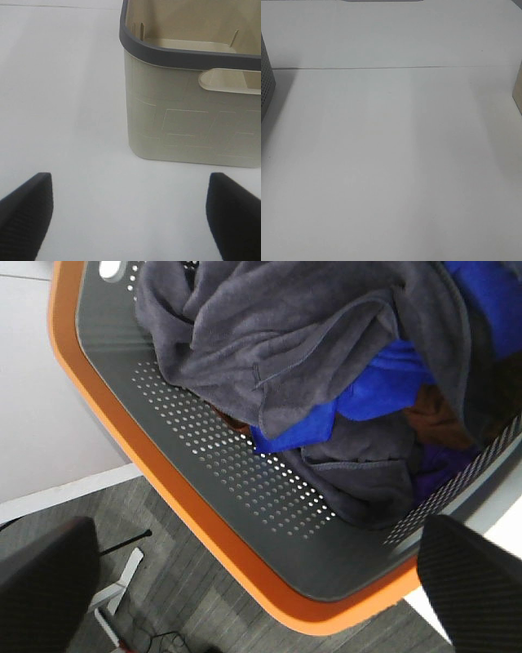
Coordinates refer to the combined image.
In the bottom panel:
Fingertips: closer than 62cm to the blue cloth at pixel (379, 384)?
Yes.
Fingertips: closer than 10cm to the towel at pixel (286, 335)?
No.
